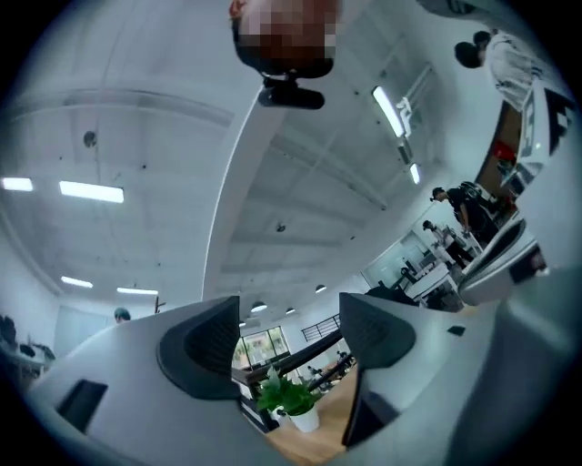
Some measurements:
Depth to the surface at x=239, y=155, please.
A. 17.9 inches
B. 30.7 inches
B.

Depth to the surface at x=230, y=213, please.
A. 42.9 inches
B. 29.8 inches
A.

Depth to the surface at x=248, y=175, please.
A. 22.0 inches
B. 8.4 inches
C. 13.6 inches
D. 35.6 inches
D.

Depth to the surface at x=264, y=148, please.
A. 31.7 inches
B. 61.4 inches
A.

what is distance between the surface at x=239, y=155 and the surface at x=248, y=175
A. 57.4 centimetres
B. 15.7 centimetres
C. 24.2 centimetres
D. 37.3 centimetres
B.

